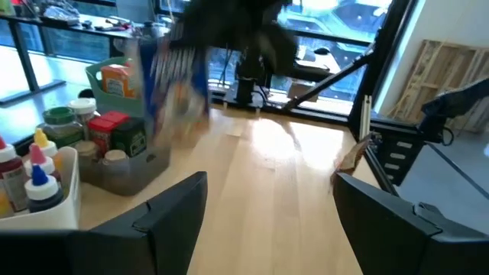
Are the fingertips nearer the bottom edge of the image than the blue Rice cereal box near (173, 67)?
Yes.
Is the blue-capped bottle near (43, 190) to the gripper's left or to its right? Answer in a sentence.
To reach the blue-capped bottle near (43, 190), the hand has to go left.
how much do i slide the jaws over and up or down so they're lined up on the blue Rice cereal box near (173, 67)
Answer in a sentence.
Aligning the claw with the blue Rice cereal box near (173, 67) in the gripper frame takes 8.8 cm left and 3.8 cm up.
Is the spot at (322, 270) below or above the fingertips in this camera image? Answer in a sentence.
The spot at (322, 270) appears below the fingertips in the camera image.
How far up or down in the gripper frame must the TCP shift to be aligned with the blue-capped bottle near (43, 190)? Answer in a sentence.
In the eye-in-hand camera, the up/down gap between the gripper's aim and the blue-capped bottle near (43, 190) is 9.3 cm down.
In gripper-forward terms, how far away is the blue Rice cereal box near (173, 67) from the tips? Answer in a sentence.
Looking down the gripper's axis, the fingertips are behind the blue Rice cereal box near (173, 67) by 17.6 cm.
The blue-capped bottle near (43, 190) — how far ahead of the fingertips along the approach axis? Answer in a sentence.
To be level with the blue-capped bottle near (43, 190), the gripper must still advance 14.3 cm.
